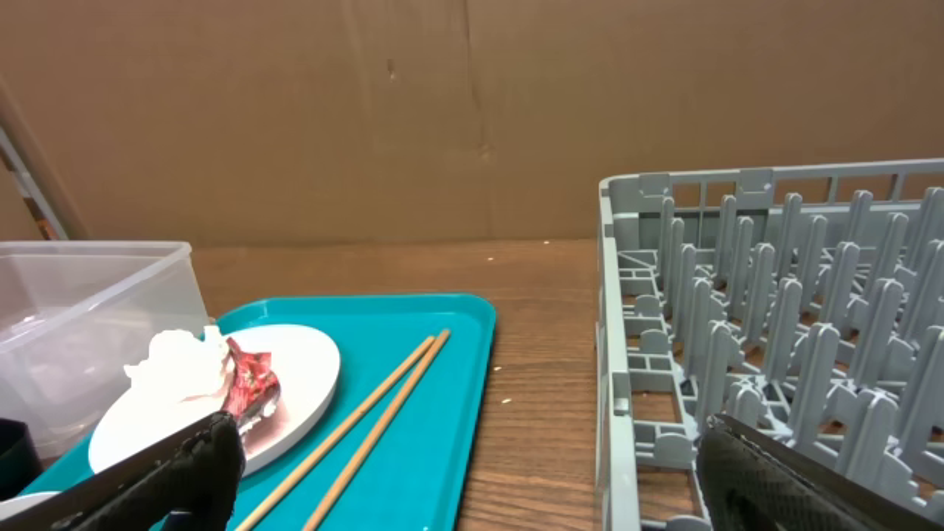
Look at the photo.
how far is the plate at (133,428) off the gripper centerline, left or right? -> 26.5 centimetres to the left
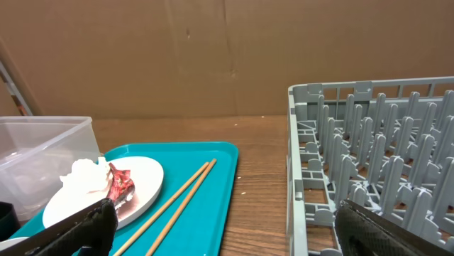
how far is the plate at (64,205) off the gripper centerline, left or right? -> 26.6 centimetres to the left
